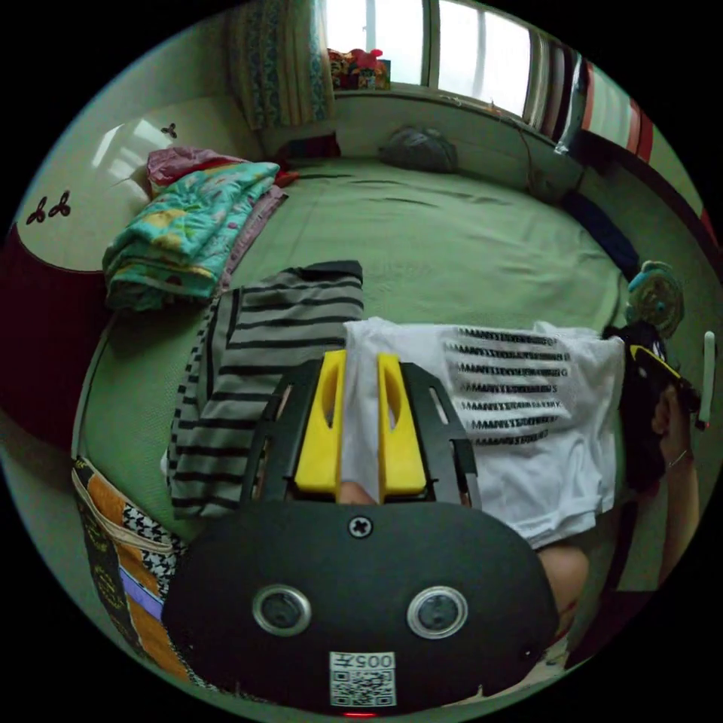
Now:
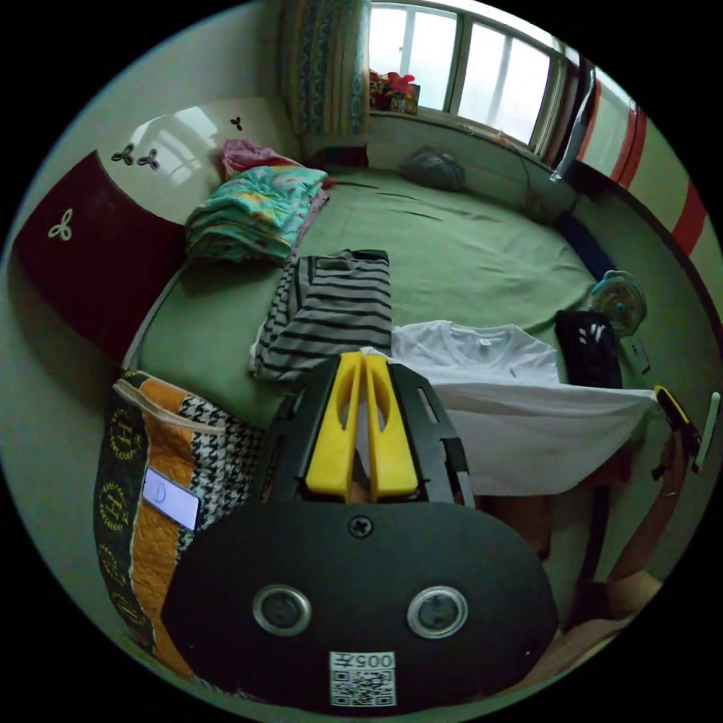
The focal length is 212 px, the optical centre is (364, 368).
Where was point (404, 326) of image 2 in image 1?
hidden
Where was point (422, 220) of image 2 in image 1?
[410, 208]
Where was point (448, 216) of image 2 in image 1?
[444, 200]
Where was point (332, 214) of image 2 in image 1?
[288, 215]
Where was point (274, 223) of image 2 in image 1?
[181, 248]
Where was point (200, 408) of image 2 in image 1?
[140, 522]
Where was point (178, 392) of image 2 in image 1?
[118, 496]
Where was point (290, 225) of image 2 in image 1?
[213, 244]
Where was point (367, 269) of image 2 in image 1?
[320, 300]
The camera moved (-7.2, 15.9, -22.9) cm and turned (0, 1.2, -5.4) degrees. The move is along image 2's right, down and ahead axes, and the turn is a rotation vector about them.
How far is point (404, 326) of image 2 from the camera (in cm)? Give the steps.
Match in image 1: hidden, so can't triangulate
Estimated depth ~ 52.2 cm
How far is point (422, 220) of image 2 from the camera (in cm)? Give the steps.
Match in image 1: (410, 208)
Lens distortion: too large to triangulate
Estimated depth ~ 80.1 cm
